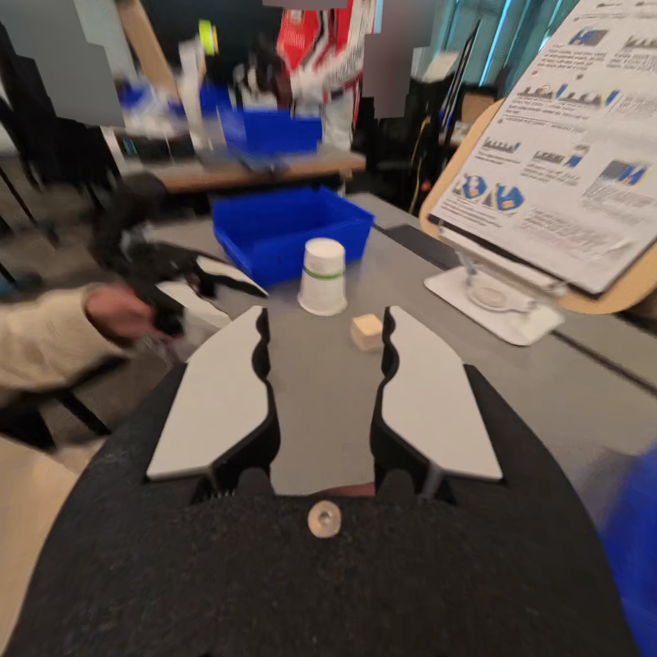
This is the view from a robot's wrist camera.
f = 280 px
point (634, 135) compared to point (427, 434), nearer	point (427, 434)
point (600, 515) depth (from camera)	29.0 centimeters
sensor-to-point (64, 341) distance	33.3 centimeters
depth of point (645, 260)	33.2 centimeters
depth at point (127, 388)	120.9 centimeters
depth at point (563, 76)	39.8 centimeters
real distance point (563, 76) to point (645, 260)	29.3 centimeters
